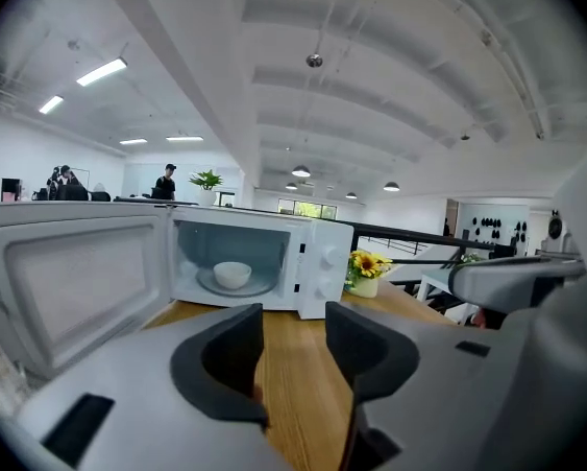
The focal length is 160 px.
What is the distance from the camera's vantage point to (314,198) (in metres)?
6.230

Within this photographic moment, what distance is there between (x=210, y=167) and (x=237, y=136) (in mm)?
2193

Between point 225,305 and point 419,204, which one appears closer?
point 225,305

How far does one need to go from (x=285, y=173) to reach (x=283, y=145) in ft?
4.565

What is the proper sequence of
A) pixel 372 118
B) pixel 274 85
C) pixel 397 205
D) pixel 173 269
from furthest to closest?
pixel 397 205, pixel 372 118, pixel 274 85, pixel 173 269

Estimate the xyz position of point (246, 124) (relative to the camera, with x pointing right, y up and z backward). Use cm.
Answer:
(-106.0, 247.7, -299.5)

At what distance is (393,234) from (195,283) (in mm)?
1133

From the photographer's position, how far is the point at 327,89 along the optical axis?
2467 millimetres

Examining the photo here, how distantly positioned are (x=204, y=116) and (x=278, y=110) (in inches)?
95.24

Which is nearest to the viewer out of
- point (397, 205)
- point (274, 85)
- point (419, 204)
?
point (274, 85)

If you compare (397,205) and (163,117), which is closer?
(163,117)

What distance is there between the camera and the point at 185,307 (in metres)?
0.351

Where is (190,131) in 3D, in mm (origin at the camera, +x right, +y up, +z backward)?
(-2764, 2755, -3256)

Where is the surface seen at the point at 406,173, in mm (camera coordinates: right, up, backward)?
(4299, 2312, -4988)

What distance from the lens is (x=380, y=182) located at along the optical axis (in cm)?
602.1

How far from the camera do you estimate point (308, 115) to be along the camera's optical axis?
338.6 cm

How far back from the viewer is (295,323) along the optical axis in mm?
371

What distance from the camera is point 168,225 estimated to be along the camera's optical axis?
0.306m

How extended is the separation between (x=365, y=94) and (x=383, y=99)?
425mm

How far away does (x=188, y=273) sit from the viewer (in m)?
0.408

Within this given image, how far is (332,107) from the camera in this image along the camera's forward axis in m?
3.008

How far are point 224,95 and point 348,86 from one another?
7.945 ft

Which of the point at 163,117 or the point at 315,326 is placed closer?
the point at 315,326
